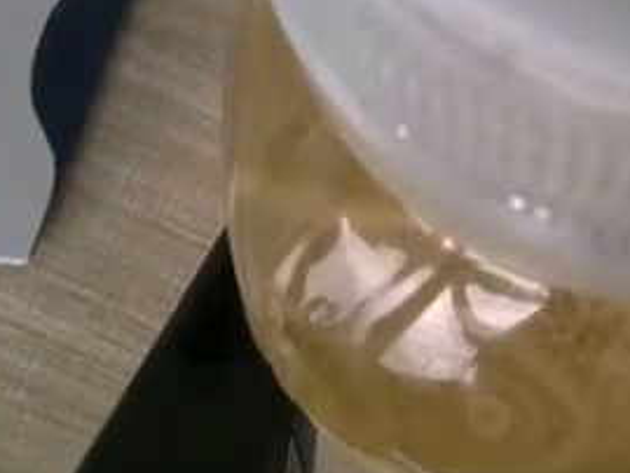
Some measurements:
The surface at (76, 169) — depth in cm? No need to be exact.
Answer:
Roughly 21 centimeters.
The surface at (167, 5) — depth in cm? No need to be exact.
Answer:
Roughly 20 centimeters.
The surface at (40, 108) — depth in cm? No need to be exact.
Answer:
Roughly 19 centimeters.
The surface at (179, 200) — depth in cm? No need to be exact.
Answer:
Roughly 20 centimeters.
The surface at (92, 57) — depth in cm? No need to be exact.
Answer:
Roughly 20 centimeters.
